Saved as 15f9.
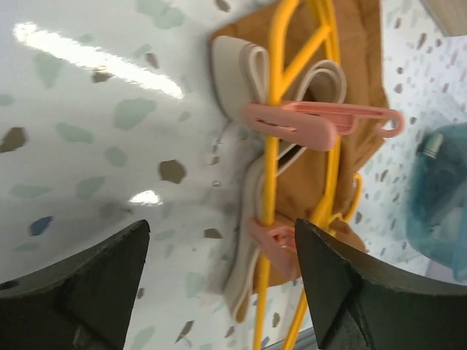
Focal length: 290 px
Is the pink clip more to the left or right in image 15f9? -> right
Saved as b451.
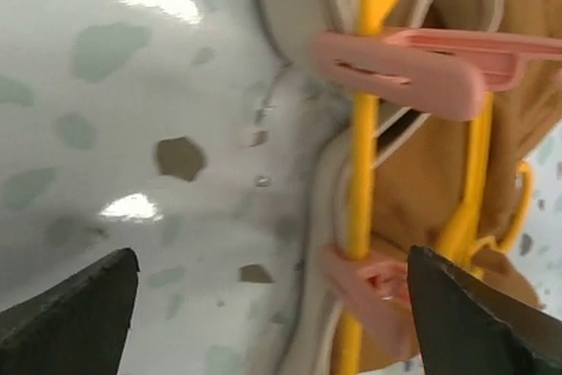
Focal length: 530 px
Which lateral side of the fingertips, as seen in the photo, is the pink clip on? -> right
